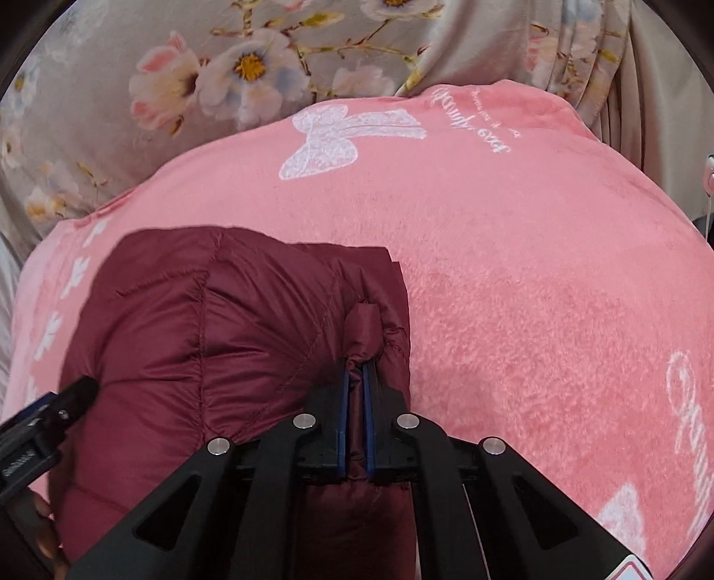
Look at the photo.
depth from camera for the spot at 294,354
It's roughly 10.8cm from the lens.

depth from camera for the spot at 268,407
It's roughly 9.6cm from the lens.

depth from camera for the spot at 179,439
It's roughly 8.1cm from the lens.

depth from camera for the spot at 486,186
It's roughly 24.0cm from the lens.

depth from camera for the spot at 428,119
It's roughly 39.4cm from the lens.

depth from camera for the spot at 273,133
It's roughly 43.8cm from the lens.

